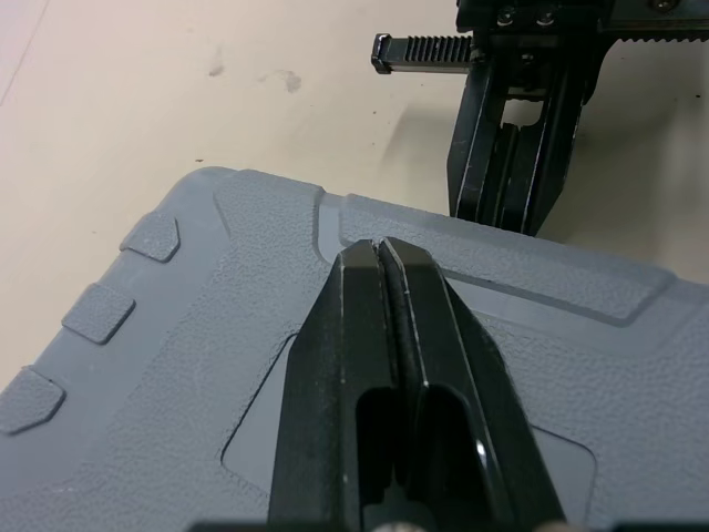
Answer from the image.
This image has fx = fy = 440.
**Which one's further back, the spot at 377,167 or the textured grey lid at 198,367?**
the spot at 377,167

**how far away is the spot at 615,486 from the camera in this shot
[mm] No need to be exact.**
75 mm

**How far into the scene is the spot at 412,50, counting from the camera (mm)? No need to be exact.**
164 mm

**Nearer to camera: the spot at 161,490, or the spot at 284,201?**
the spot at 161,490

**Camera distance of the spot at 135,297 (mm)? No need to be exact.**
115 mm

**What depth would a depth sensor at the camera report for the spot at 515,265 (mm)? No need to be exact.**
97 mm

